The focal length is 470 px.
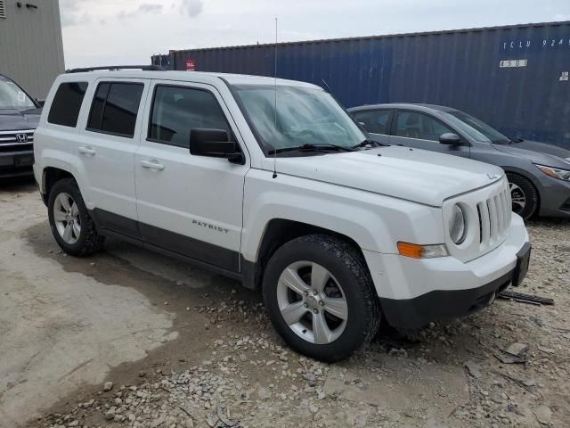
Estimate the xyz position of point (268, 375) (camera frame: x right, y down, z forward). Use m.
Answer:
(-0.10, 1.02, 2.97)

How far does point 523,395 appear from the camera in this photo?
281cm

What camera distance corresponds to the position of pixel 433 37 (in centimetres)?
970

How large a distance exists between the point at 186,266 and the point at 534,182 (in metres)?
4.59

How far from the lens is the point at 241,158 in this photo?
3270 mm

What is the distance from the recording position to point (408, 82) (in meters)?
10.2

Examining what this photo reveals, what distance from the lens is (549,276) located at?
4578 mm

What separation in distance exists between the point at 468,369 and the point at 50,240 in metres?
4.70

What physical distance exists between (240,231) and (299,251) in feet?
1.78

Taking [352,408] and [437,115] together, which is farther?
[437,115]

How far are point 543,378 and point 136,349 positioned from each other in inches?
105

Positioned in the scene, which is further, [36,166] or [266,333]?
[36,166]

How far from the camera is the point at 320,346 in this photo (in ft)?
9.91

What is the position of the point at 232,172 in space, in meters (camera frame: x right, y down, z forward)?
(-0.36, -0.29, 3.29)

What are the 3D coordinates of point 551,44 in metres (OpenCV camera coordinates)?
(4.98, -3.17, 8.78)

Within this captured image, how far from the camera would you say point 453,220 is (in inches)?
107

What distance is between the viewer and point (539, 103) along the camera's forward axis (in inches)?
358

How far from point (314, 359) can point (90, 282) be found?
7.78ft

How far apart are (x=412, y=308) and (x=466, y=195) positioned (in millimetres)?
746

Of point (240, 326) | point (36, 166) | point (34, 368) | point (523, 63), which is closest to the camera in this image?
point (34, 368)

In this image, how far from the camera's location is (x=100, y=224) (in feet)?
14.7

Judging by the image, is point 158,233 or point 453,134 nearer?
point 158,233

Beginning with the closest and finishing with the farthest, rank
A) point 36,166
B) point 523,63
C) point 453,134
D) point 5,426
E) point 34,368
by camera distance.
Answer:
1. point 5,426
2. point 34,368
3. point 36,166
4. point 453,134
5. point 523,63
